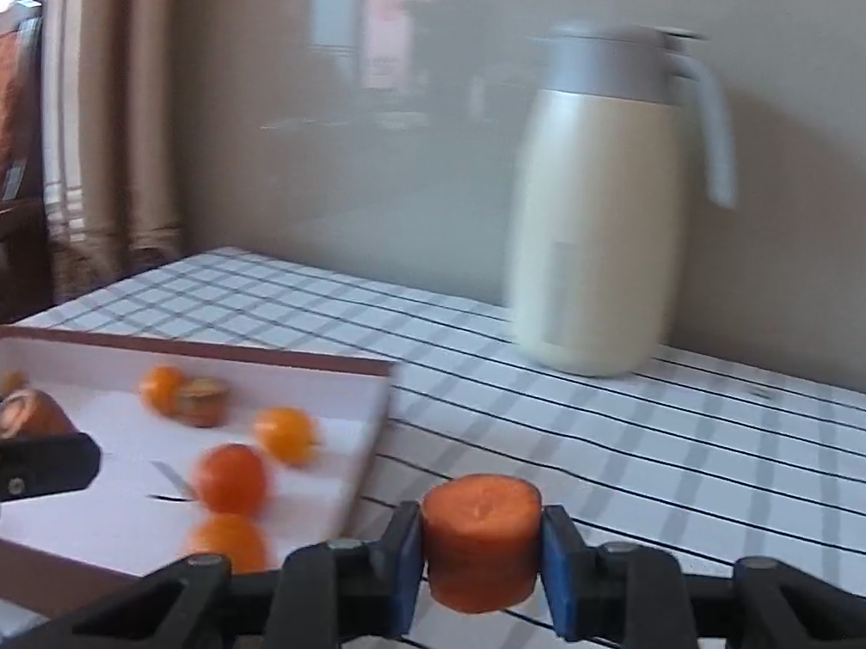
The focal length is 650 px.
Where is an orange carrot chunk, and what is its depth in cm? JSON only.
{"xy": [482, 542], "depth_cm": 12.8}
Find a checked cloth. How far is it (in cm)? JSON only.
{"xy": [843, 471], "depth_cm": 39.9}
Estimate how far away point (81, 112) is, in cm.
64.9
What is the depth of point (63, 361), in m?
0.41
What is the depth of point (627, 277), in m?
0.47
